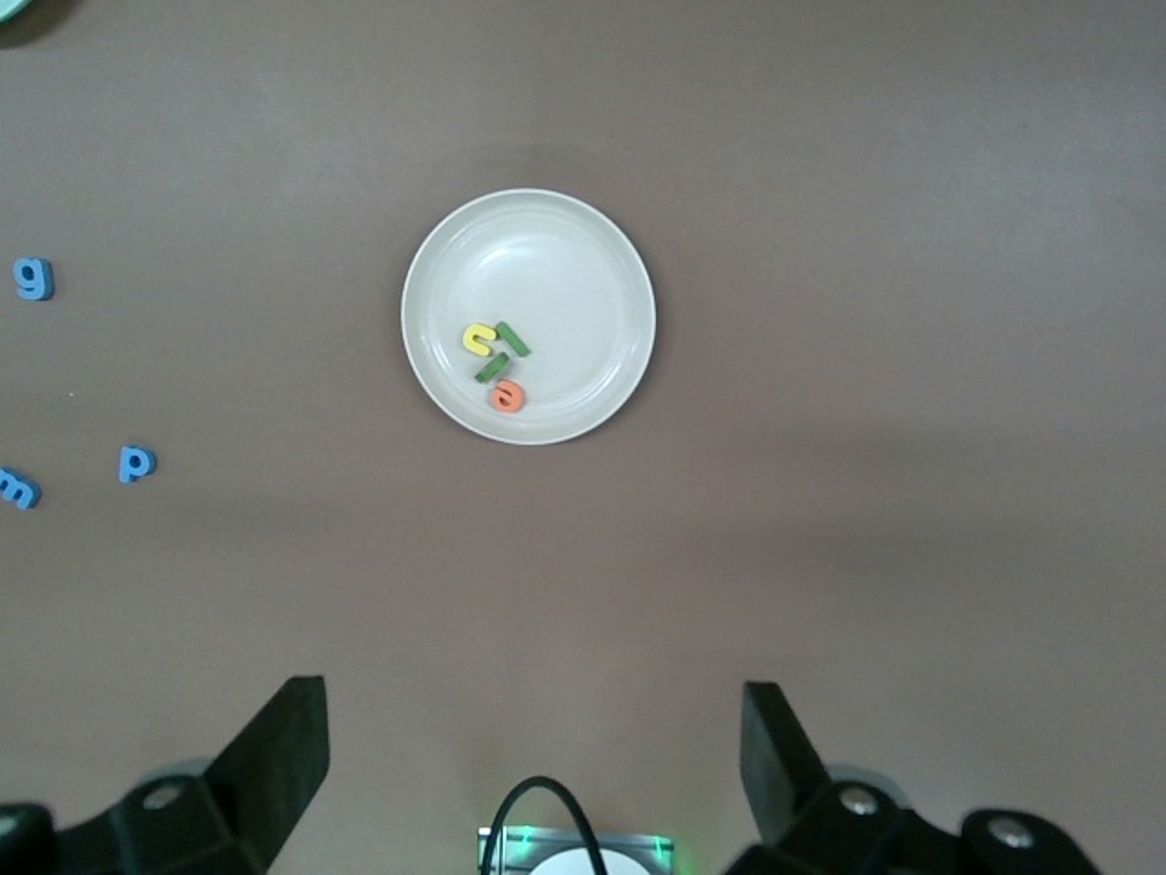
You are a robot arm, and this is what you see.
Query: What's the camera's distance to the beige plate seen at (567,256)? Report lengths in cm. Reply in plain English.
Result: The camera sees the beige plate seen at (567,256) at a depth of 55.7 cm.
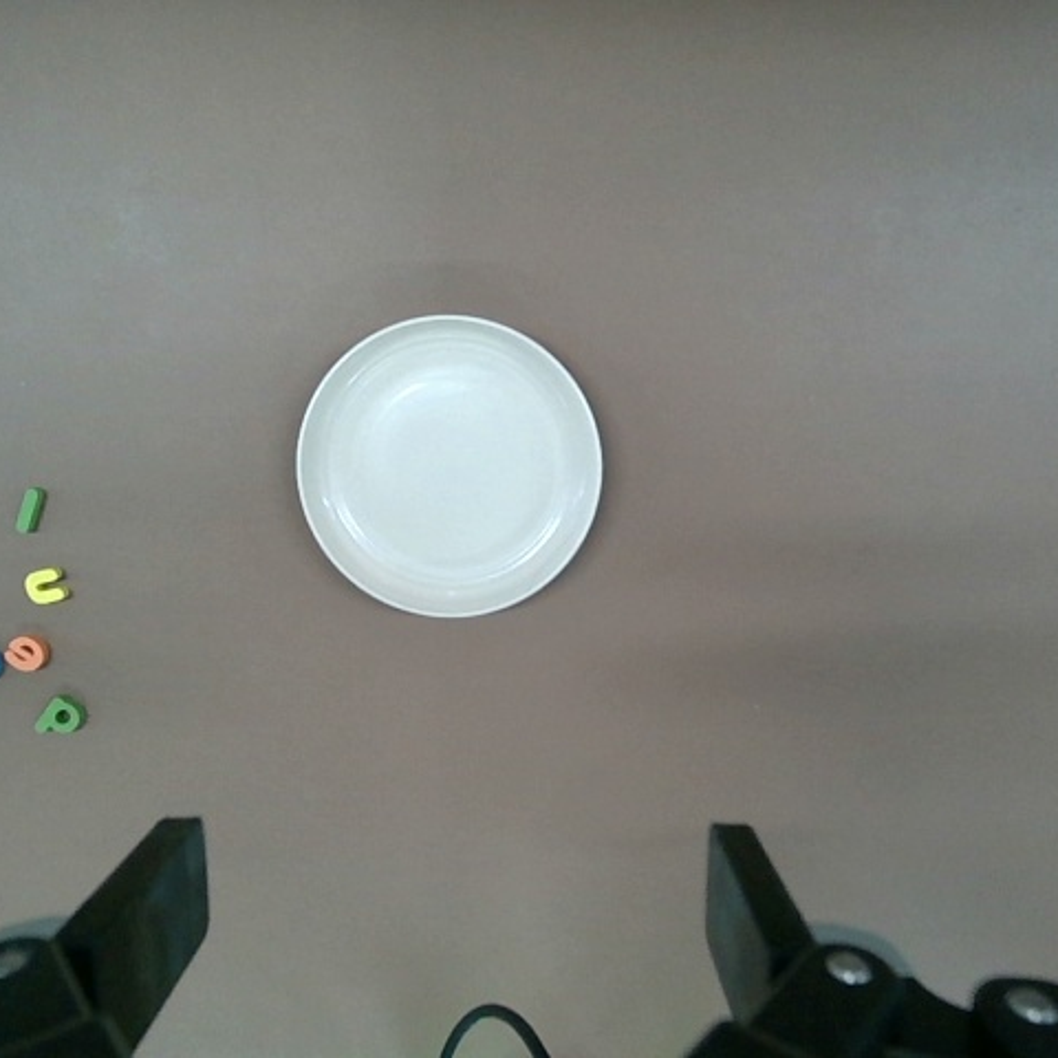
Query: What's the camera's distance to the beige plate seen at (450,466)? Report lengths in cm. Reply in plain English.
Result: The camera sees the beige plate seen at (450,466) at a depth of 57.7 cm.
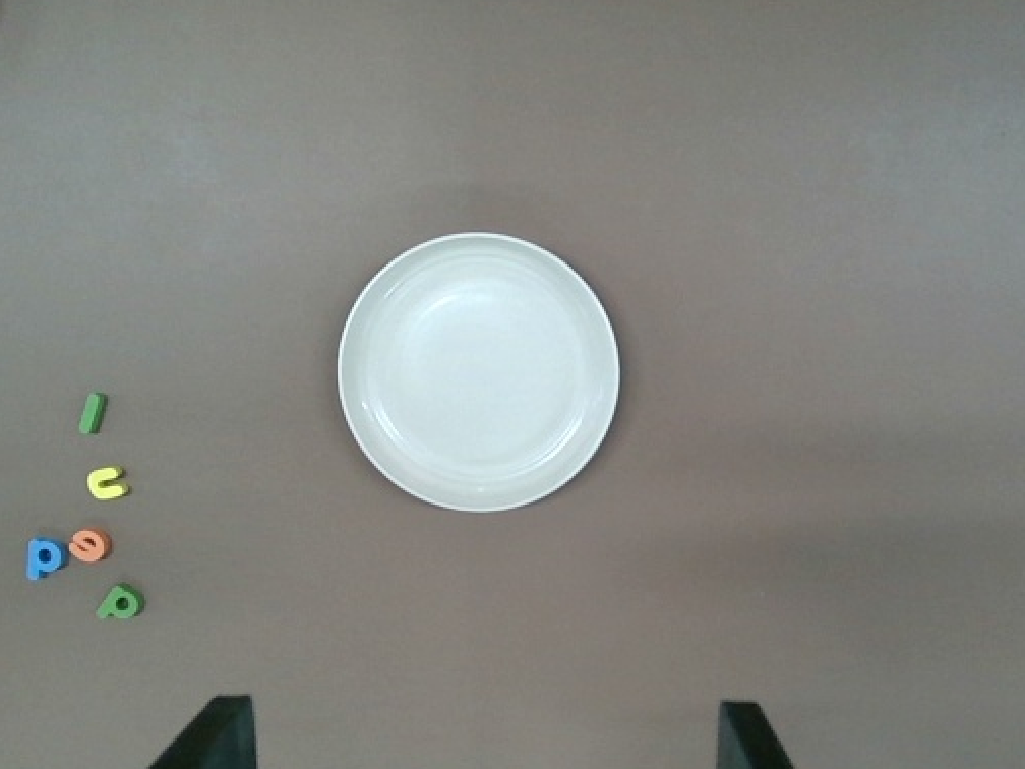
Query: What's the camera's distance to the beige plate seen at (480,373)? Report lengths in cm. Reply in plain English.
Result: The camera sees the beige plate seen at (480,373) at a depth of 57.7 cm.
